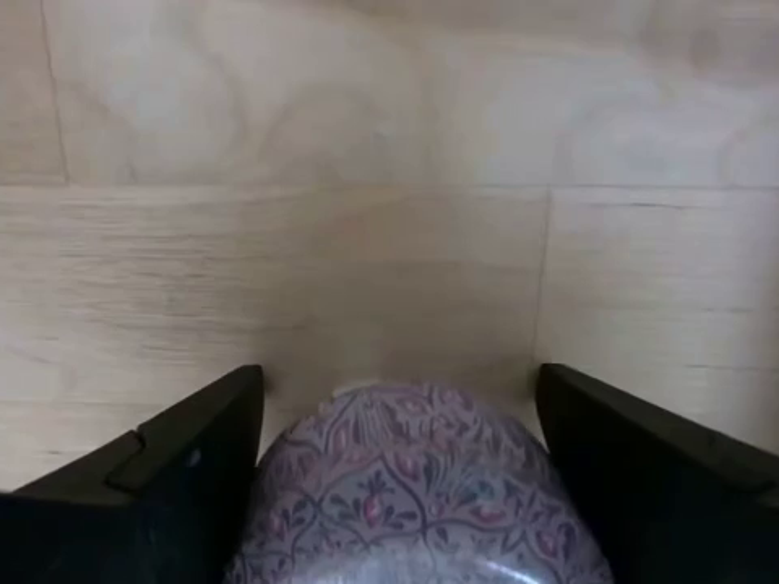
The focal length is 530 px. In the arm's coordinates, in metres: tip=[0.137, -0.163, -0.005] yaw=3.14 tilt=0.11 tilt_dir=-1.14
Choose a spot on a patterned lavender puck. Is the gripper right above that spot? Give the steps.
Patterned lavender puck: pixel (417, 477)
Spot straight below the gripper: (398, 385)
Offset right in the picture ≈ 0.001 m
Offset up in the picture ≈ 0.001 m
Picture right, in the arm's axes = (cos(yaw), sin(yaw)) = (cos(3.14), sin(3.14)) = (-1.000, 0.002)
Picture up, in the arm's axes = (-sin(yaw), cos(yaw)) = (-0.002, -1.000)
Move = offset right * picture right + offset up * picture up = 0.001 * (-1.000, 0.002) + 0.001 * (-0.002, -1.000) = (-0.001, -0.001) m
New position = tip + move = (0.137, -0.163) + (-0.001, -0.001) = (0.136, -0.164) m
Length of the move = sqrt((-0.001)^2 + (-0.001)^2) = 0.001 m
Lined up (within 0.02 m)? 0.001 < 0.02, so yes
